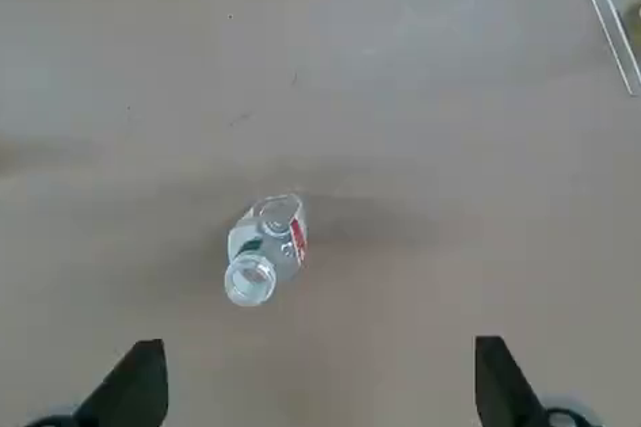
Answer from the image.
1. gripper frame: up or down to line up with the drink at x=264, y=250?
Down
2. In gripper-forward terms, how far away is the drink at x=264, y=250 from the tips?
~11.3 inches
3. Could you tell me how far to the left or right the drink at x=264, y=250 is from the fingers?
Left 2.7 inches
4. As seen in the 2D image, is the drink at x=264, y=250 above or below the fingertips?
Above
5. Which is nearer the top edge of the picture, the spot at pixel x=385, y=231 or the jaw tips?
The spot at pixel x=385, y=231
